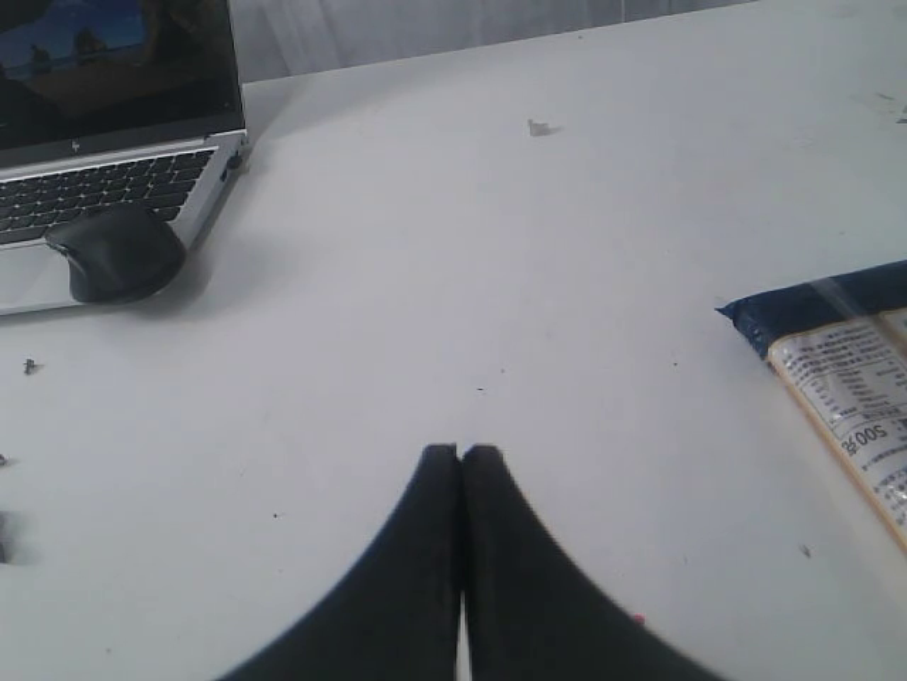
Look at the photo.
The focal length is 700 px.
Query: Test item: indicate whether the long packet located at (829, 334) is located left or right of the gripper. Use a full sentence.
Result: The long packet located at (829, 334) lies to the gripper's right.
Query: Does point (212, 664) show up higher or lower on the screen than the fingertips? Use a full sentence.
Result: In the photo, point (212, 664) appears lower than the fingertips.
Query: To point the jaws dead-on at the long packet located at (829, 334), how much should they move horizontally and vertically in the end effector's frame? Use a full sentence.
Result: In the gripper frame, pointing the fingers straight at the long packet located at (829, 334) calls for a shift of 6.1 inches to the right and 1.6 inches down.
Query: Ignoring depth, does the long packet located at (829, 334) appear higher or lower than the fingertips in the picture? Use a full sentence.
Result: The long packet located at (829, 334) is higher in the picture.
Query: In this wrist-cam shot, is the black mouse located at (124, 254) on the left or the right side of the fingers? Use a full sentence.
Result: To reach the black mouse located at (124, 254), the hand has to go left.
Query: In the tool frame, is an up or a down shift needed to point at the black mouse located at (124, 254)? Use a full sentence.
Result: In the end effector's frame, pointing straight at the black mouse located at (124, 254) requires the gripper to move down.
